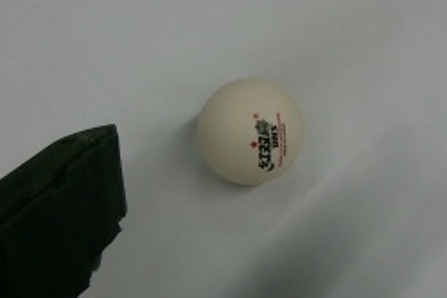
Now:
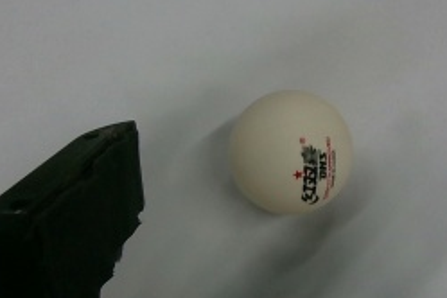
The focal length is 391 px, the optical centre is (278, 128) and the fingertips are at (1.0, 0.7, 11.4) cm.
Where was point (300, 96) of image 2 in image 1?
[254, 82]
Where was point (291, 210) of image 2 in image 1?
[254, 178]
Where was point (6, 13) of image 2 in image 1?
out of view
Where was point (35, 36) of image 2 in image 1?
[25, 51]
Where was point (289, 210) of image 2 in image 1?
[252, 179]
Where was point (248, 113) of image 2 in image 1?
[211, 101]
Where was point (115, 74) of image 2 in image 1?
[101, 83]
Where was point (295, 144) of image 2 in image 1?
[250, 120]
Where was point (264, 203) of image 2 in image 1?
[230, 175]
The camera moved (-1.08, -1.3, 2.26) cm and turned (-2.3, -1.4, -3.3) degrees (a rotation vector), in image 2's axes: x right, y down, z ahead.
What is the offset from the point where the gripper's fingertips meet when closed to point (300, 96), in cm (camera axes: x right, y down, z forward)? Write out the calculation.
In image 1: (254, 82)
Lens distortion: small
Corrected for the turn = (254, 82) rotated by (2.3, 1.4, 3.3) degrees = (267, 65)
Disparity in x = 267 − 300 = -33 px
Pixels from centre = 267 − 278 = -11 px
Depth = (focal length × move right − pixels from centre × move ahead) ÷ disparity = (391 × (-1.08) − (-11) × 2.26) ÷ (-33) = (-422.28 − (-24.86)) ÷ (-33) = -397.42 ÷ (-33) = 12.0 cm
Right of the camera = (x − centre x) × depth ÷ focal length = (300 − 278) × 12.0 ÷ 391 = 0.7 cm
Down from the camera = (y − centre y) × depth ÷ focal length = (96 − 128) × 12.0 ÷ 391 = -1.0 cm
Offset = (right, down, depth) − fingertips = (0.7, -1.0, 12.0) − (1.0, 0.7, 11.4) = (-0.3, -1.7, 0.6) cm
Is that point where the fingertips would close? maybe
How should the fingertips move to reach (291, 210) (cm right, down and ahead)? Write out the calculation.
In image 1: (254, 178)
Lens distortion: small
Corrected for the turn = (254, 178) rotated by (2.3, 1.4, 3.3) degrees = (261, 161)
Disparity in y = 161 − 210 = -49 px
Pixels from centre = 161 − 128 = 33 px
Depth = (focal length × move down − pixels from centre × move ahead) ÷ disparity = (391 × (-1.3) − 33 × 2.26) ÷ (-49) = (-508.3 − 74.58) ÷ (-49) = -582.88 ÷ (-49) = 11.9 cm
Right of the camera = (x − centre x) × depth ÷ focal length = (291 − 278) × 11.9 ÷ 391 = 0.4 cm
Down from the camera = (y − centre y) × depth ÷ focal length = (210 − 128) × 11.9 ÷ 391 = 2.5 cm
Offset = (right, down, depth) − fingertips = (0.4, 2.5, 11.9) − (1.0, 0.7, 11.4) = (-0.6, 1.8, 0.5) cm
Is that point where the fingertips would close? no
